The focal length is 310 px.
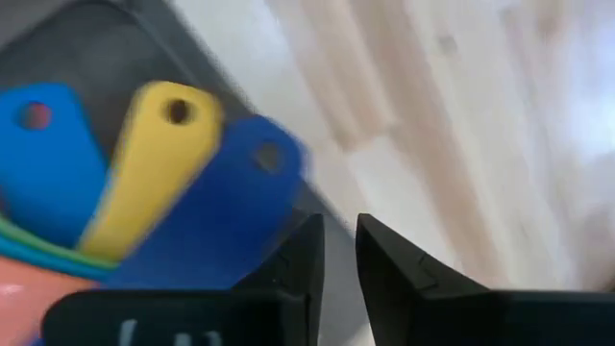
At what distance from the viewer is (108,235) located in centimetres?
11.4

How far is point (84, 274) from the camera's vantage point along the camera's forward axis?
103 millimetres

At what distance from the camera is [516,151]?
25.6cm

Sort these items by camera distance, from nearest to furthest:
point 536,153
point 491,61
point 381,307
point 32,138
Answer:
point 381,307 < point 32,138 < point 491,61 < point 536,153

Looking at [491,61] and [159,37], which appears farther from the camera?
[491,61]

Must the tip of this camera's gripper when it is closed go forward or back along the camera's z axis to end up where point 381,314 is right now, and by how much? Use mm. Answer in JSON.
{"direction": "back", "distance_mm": 32}

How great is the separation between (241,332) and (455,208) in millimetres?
246

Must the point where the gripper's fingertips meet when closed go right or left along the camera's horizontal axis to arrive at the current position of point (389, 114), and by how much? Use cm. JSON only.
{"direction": "right", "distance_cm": 4.4}

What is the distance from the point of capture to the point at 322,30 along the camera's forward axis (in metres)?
0.187

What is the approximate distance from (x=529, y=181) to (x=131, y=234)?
0.982ft

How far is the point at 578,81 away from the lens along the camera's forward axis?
26.4 cm

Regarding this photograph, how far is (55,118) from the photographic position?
113mm

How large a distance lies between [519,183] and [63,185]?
0.309 m

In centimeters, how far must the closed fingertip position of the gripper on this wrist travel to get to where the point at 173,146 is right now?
6.9

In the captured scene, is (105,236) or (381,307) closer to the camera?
(381,307)

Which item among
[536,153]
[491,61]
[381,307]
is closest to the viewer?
[381,307]

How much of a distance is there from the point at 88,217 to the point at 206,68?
0.097 meters

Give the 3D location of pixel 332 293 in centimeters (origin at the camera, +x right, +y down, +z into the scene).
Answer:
(1.6, 8.6, 22.4)

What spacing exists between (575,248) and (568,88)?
159 mm

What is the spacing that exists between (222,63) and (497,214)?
0.245m

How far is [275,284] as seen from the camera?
0.198ft

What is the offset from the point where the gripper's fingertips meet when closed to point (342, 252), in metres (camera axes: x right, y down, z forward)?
(0.012, 0.037, 0.112)

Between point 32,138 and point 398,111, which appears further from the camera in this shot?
point 398,111

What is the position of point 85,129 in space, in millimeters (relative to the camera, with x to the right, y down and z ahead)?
(-84, -17, 116)

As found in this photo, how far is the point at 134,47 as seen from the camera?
0.158 m

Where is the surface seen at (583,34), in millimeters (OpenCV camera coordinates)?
(226, -116, 255)

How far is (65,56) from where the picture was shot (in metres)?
0.150
